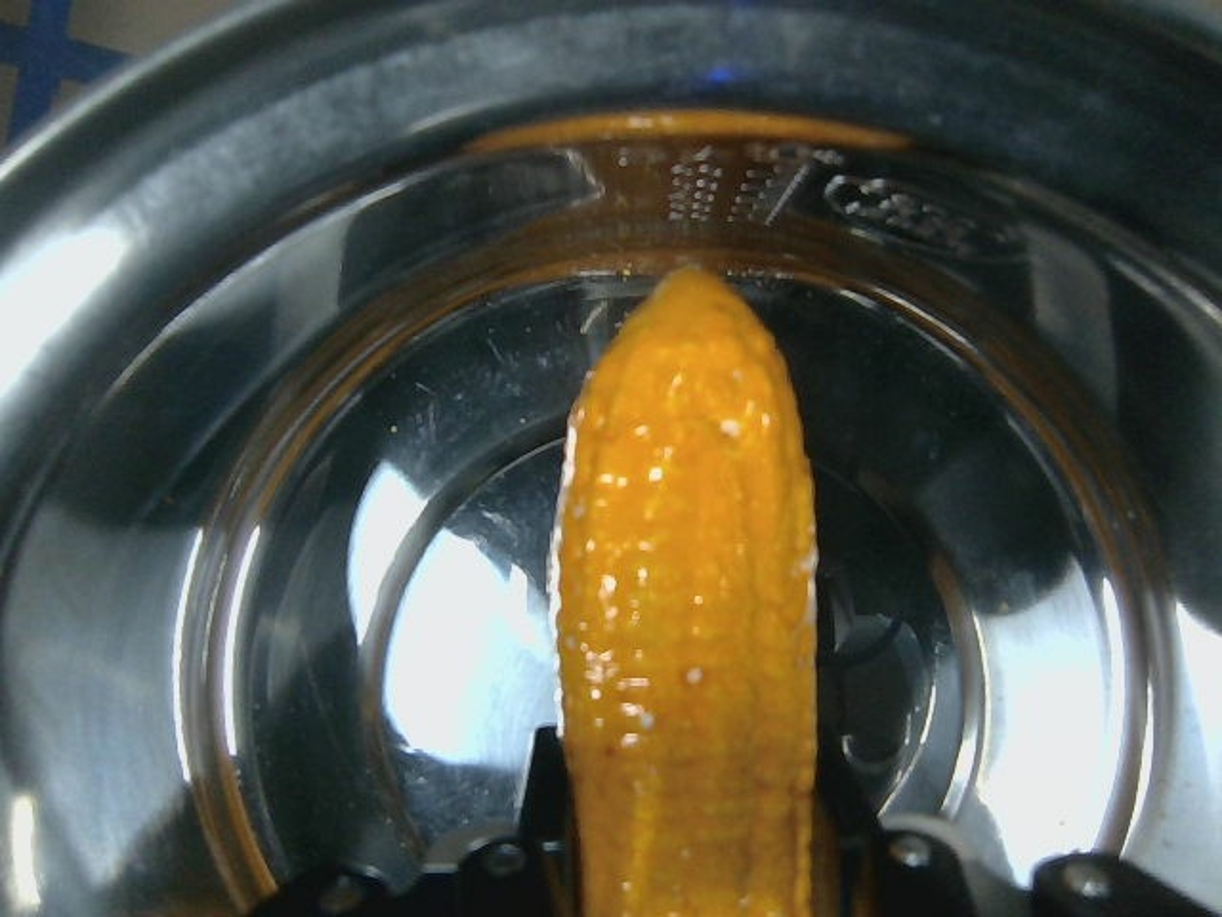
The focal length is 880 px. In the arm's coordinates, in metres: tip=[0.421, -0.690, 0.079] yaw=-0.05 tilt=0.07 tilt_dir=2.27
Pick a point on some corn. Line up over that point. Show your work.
Corn: at (684, 516)
Where the gripper would land: (682, 784)
Error right in the picture: about -0.001 m
Error up in the picture: about 0.052 m
Picture right, in the arm's axes = (cos(yaw), sin(yaw)) = (cos(-0.05), sin(-0.05)) = (0.999, -0.050)
Picture up, in the arm's axes = (-sin(yaw), cos(yaw)) = (0.050, 0.999)
Move = error right * picture right + error up * picture up = -0.001 * (0.999, -0.050) + 0.052 * (0.050, 0.999) = (0.002, 0.052) m
Goal = tip + move = (0.421, -0.690) + (0.002, 0.052) = (0.423, -0.638) m
Length of the move = sqrt(0.002^2 + 0.052^2) = 0.052 m
Already lined up (within 0.02 m)? 0.052 >= 0.02, so no
